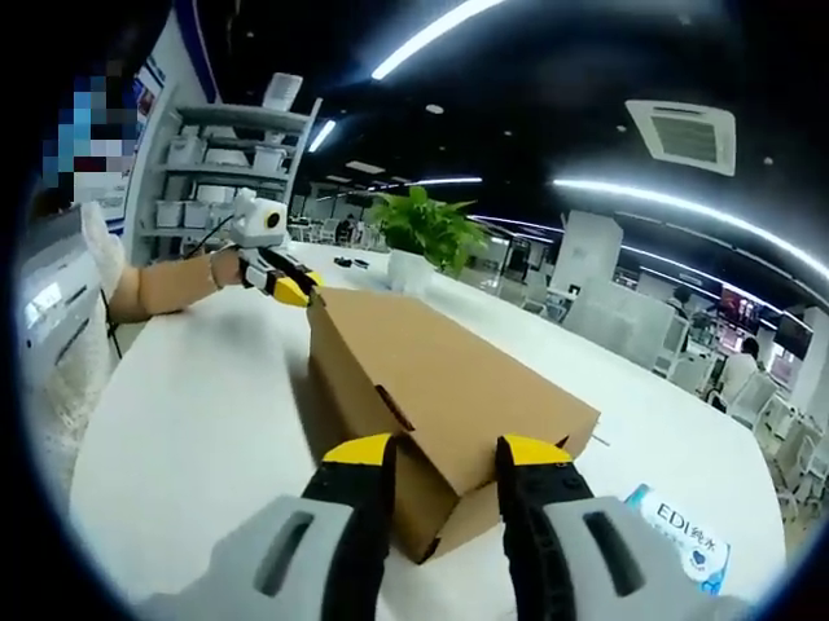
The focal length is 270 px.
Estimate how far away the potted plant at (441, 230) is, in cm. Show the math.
True size ~ 25.6 cm
Edge pixels: (389, 247), (470, 221)
Size in the image = sqrt((470 - 389)**2 + (247 - 221)**2) = 85 px
Depth = focal length * true size / size in the image = 270 * 25.6 / 85 = 81.3 cm
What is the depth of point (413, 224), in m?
0.738
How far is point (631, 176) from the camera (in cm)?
244.4
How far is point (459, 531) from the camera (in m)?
0.109
